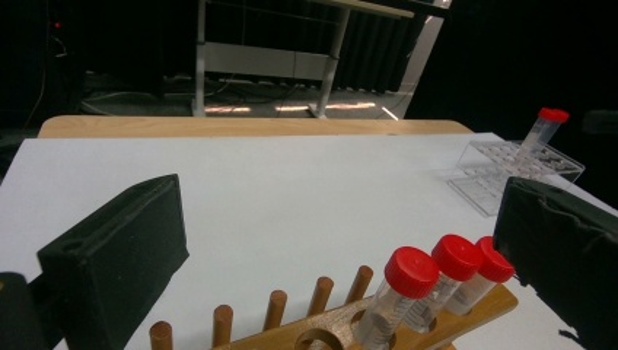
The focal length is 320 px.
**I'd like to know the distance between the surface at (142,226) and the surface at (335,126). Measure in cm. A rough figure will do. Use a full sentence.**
Going straight from the surface at (142,226) to the surface at (335,126) covers 55 centimetres.

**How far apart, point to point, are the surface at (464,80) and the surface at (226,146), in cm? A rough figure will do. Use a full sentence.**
The surface at (226,146) lies at a distance from the surface at (464,80) of about 129 centimetres.

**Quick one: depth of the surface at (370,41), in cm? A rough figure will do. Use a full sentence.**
From where the picture was taken, the surface at (370,41) is about 242 centimetres away.

